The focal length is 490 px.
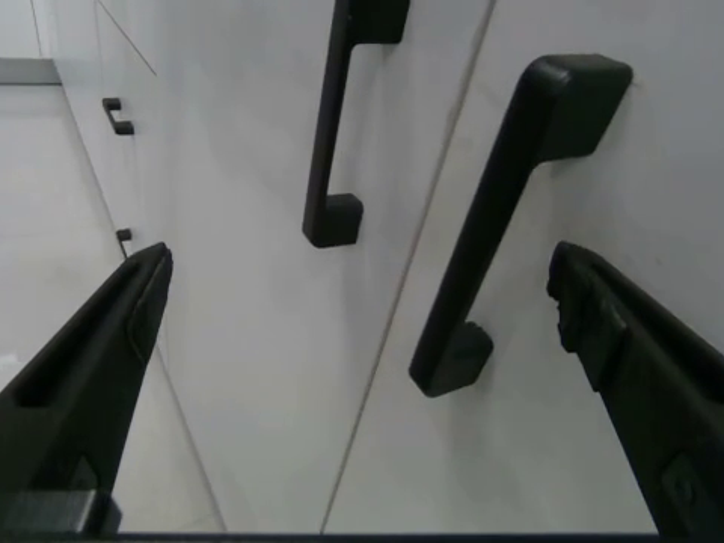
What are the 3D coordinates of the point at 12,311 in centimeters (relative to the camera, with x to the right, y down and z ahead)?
(-64.8, 7.4, 86.2)

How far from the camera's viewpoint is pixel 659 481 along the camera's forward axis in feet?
0.27

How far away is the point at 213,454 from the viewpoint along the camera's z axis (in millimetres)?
553

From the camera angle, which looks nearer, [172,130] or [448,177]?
[448,177]

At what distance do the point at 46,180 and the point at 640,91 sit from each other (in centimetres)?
144.3

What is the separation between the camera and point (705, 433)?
7.2 centimetres

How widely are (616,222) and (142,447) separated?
74.3 centimetres

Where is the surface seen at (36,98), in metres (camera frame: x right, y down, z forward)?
(-1.128, -0.599, 1.617)

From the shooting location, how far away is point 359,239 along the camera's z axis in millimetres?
208

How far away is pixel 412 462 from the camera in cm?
20.2

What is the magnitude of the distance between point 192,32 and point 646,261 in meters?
0.35

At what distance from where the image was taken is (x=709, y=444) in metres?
0.07

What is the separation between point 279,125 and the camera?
10.11 inches

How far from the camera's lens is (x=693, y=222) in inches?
3.88

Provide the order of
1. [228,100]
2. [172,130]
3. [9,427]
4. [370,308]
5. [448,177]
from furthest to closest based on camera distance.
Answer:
[172,130] → [228,100] → [370,308] → [448,177] → [9,427]

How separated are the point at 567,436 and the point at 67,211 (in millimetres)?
1270

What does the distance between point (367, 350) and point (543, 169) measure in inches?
4.71

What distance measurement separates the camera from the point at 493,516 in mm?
165

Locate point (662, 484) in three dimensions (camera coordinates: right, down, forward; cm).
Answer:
(4.8, 3.4, 8.2)

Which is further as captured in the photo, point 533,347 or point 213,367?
point 213,367

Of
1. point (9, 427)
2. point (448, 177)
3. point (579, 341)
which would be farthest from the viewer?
point (448, 177)

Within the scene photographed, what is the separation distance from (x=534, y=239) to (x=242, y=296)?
26.6cm
